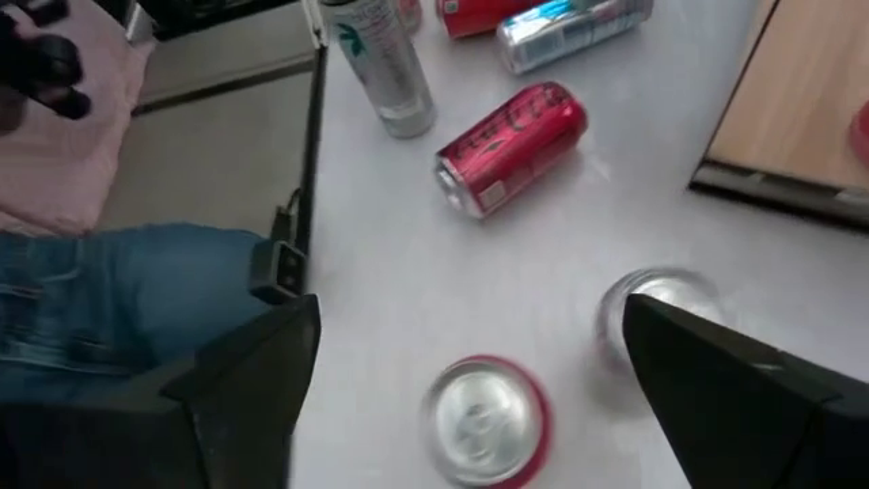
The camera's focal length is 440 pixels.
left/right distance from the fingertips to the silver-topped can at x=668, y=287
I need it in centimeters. right by 10.4 cm
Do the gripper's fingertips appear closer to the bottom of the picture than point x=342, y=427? no
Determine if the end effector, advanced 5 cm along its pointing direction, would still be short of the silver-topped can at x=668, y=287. yes
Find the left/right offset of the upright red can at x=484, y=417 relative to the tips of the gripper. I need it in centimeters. right by 1.3 cm
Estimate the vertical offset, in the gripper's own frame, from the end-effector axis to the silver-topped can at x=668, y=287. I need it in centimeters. down by 3.9 cm
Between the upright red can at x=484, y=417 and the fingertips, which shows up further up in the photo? the fingertips
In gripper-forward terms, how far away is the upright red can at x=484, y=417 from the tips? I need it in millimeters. approx. 71 mm
